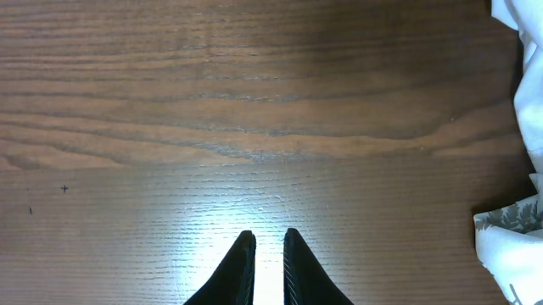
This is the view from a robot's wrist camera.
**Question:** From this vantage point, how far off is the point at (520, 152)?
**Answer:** Roughly 204 millimetres.

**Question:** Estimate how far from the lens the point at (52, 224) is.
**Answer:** Approximately 236 millimetres.

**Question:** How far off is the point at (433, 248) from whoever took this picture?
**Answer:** Approximately 216 millimetres.

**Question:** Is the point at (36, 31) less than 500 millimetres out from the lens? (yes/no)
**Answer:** yes

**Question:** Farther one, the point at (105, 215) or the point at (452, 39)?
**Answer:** The point at (105, 215) lies farther out.

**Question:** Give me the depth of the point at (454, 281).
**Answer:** 218 millimetres from the camera.

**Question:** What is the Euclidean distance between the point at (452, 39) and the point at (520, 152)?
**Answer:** Somewhere around 99 millimetres.

